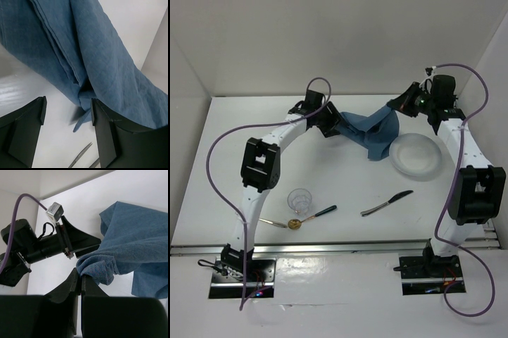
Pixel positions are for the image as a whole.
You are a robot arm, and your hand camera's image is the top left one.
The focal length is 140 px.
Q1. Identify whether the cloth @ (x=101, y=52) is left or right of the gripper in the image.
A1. Right.

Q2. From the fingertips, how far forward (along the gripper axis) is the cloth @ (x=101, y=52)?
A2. 0.042 m.

